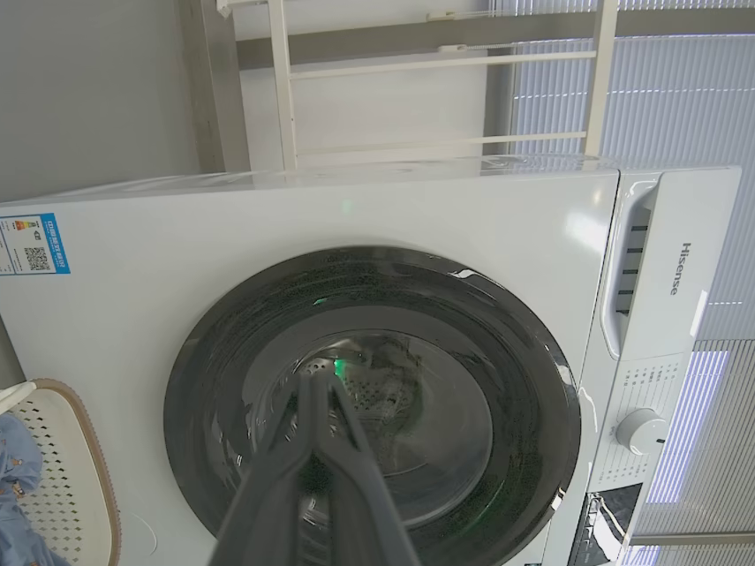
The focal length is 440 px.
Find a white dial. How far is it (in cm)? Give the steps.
Position in the image: (640, 432)
Edge pixels: (629, 451), (656, 413)
Span in the image = sqrt((656 - 629)^2 + (451 - 413)^2) = 47 px
Physical span: about 5.0 cm
Depth = focal length * physical span / span in the image = 440 * 5.0 / 47 = 46.8 cm
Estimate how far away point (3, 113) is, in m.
0.524
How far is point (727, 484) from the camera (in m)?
1.319
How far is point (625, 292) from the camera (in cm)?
41.3
